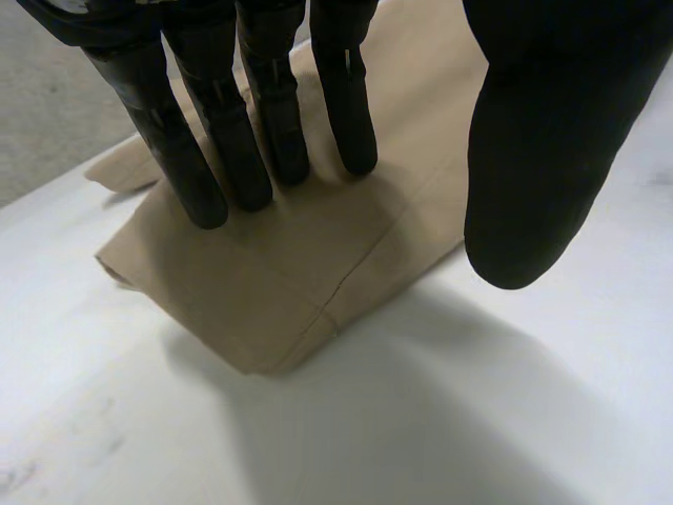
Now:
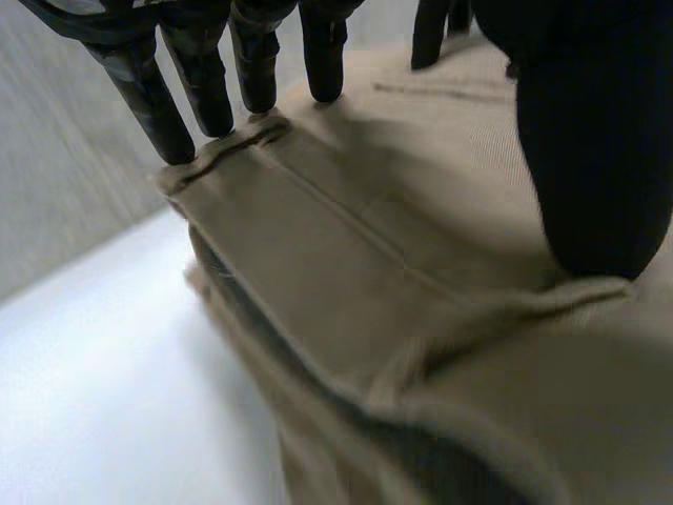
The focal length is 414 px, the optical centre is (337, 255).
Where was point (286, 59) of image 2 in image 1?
out of view
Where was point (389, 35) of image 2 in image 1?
out of view
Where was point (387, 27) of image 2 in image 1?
out of view
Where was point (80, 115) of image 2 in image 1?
out of view
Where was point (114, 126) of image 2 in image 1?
out of view
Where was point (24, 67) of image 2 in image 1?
out of view
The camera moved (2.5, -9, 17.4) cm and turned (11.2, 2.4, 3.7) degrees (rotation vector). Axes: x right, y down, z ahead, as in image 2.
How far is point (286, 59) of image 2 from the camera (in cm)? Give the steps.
Match in image 1: out of view, so can't triangulate
Depth by eye ≈ 62.2 cm
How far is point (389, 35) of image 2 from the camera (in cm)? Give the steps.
Match in image 1: out of view, so can't triangulate
Depth by eye ≈ 72.3 cm
